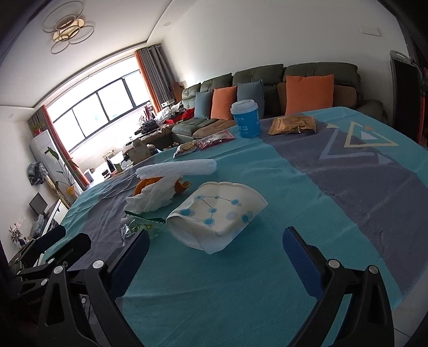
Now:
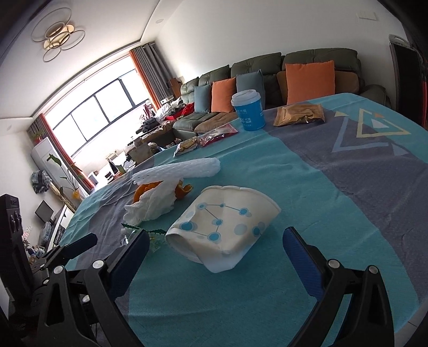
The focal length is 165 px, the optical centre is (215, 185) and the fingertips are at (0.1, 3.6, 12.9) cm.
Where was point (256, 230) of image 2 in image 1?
[245, 217]
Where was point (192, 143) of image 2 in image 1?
[192, 146]
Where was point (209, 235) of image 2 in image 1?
[204, 220]
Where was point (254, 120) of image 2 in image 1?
[250, 128]
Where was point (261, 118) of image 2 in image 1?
[257, 126]
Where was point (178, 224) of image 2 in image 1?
[178, 210]
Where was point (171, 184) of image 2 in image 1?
[171, 179]
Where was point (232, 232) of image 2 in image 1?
[224, 218]
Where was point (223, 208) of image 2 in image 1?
[217, 199]
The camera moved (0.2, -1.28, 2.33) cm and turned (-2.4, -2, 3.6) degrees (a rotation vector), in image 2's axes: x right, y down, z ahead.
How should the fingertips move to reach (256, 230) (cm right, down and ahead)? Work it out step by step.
Same point in image 1: (245, 217)
Lens distortion: small
Corrected for the turn = (245, 217) rotated by (2.4, 2, -3.6) degrees = (252, 208)
Shift in y = 208 - 230 = -22 px
Pixels from centre = 208 - 185 = 23 px
Depth = (focal length · move down - pixels from centre · move ahead) / shift = (165 · (-1.28) - 23 · 2.33) / (-22) = (-211.2 - 53.59) / (-22) = -264.79 / (-22) = 12.0 cm
Right of the camera ≈ 3.1 cm
Down from the camera ≈ 3.5 cm
Offset = (right, down, depth) - fingertips = (3.1, 3.5, 12.0) - (0.1, 3.6, 12.9) = (3.0, -0.1, -0.9) cm
Would the fingertips close on that exact spot? maybe
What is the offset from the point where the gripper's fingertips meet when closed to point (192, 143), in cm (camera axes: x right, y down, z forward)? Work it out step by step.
Same point in image 1: (192, 146)
Lens distortion: small
Corrected for the turn = (192, 146) rotated by (2.4, 2, -3.6) degrees = (195, 140)
Shift in x = 195 - 192 = 3 px, too small to triangulate
Depth ≈ 34.2 cm
Right of the camera ≈ -5.0 cm
Down from the camera ≈ -9.0 cm
Offset = (right, down, depth) - fingertips = (-5.0, -9.0, 34.2) - (0.1, 3.6, 12.9) = (-5.1, -12.6, 21.3) cm
Would the fingertips close on that exact spot? no
